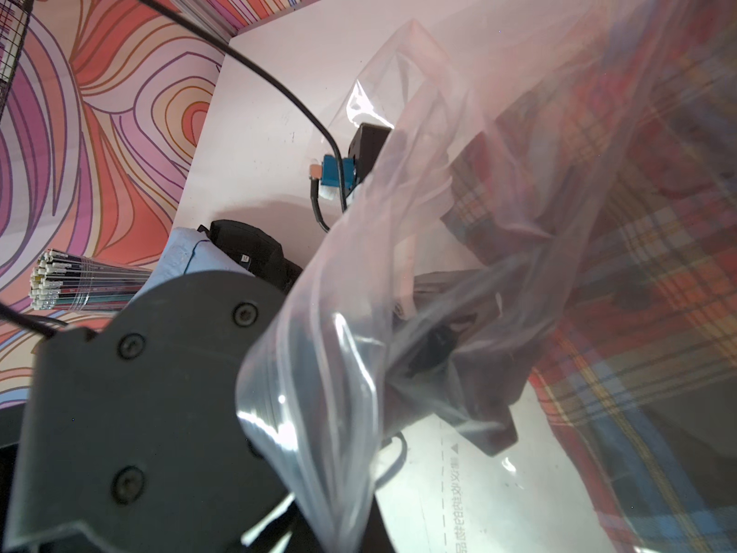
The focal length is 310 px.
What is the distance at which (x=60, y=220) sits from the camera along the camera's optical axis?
0.52 m

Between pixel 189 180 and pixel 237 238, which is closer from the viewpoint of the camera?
pixel 237 238

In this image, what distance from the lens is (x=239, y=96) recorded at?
0.56 m

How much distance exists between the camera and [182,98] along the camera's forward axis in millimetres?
636

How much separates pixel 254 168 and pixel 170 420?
0.47 metres

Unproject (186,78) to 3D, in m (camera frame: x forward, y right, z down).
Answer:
(0.635, -0.394, -0.398)

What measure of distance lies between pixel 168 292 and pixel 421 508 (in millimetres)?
262

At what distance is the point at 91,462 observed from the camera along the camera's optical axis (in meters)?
0.06

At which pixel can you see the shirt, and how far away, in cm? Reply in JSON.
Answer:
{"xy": [680, 296], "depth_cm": 17.1}

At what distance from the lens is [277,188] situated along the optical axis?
0.44 meters

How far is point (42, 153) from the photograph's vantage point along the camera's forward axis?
483mm

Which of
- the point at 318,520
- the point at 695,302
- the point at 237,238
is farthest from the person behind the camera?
the point at 237,238

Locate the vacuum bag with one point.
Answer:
(335,382)

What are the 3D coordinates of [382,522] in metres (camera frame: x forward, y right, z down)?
(0.064, 0.003, 0.047)

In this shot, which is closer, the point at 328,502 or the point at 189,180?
the point at 328,502

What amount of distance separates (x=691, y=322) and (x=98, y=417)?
0.803ft

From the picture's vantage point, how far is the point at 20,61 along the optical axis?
1.452 feet

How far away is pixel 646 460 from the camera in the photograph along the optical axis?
17.0cm

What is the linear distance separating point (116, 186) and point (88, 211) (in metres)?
0.07
